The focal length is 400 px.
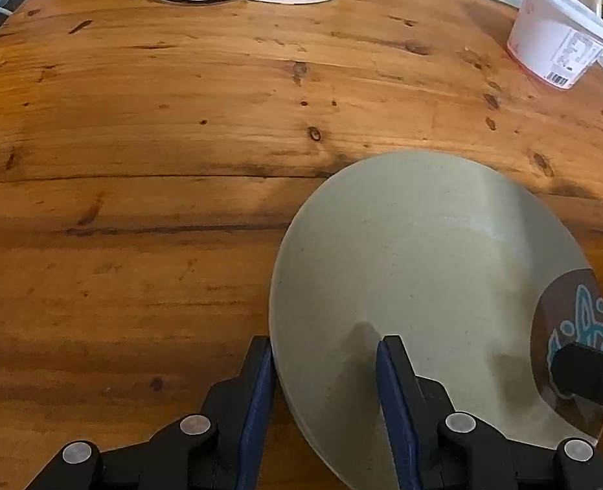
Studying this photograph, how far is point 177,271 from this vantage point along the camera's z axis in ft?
0.538

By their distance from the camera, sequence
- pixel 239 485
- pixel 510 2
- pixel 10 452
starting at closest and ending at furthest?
pixel 239 485
pixel 10 452
pixel 510 2

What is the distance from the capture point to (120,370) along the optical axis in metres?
0.138

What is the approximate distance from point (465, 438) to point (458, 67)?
0.317m

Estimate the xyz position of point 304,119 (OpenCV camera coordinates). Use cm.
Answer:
(0.1, -7.3, 22.4)

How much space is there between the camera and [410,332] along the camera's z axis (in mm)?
135

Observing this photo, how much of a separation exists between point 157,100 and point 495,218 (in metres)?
0.194

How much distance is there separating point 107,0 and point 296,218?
0.304m

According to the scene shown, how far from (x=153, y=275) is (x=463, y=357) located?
0.129 metres

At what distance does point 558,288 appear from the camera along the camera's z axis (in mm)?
149

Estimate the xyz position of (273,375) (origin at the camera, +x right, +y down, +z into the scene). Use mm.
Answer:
(-8, 37, 108)

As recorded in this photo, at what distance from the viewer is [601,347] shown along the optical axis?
133 mm

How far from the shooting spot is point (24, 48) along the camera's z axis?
22.7 centimetres

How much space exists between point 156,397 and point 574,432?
166 mm

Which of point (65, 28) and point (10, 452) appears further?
point (65, 28)

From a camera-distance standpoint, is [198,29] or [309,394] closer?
[309,394]

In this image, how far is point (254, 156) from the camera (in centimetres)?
20.3

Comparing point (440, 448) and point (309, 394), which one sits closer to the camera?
point (440, 448)

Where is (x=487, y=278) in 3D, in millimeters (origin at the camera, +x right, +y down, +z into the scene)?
(76, 14, 151)

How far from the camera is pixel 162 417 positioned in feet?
0.436

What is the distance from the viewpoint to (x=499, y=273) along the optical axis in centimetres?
15.3

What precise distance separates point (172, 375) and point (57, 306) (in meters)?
0.059

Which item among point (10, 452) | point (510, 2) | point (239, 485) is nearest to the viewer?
point (239, 485)
